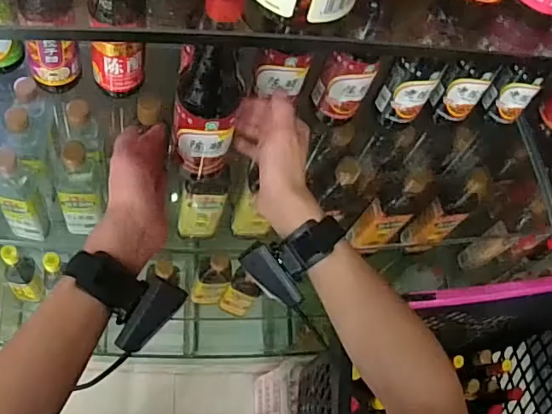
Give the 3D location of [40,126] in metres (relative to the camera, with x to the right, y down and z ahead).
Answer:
(-0.327, -0.108, 0.675)

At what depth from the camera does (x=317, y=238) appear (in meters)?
0.464

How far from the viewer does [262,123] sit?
0.535 m

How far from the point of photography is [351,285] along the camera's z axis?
0.448 m

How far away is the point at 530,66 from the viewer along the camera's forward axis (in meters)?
0.594

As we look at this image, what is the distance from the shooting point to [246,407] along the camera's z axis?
56.65 inches

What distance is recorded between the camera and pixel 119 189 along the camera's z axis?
43.4 centimetres

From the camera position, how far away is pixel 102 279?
39.5 cm

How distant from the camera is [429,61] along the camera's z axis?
56.4 centimetres

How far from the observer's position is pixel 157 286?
42.4 cm
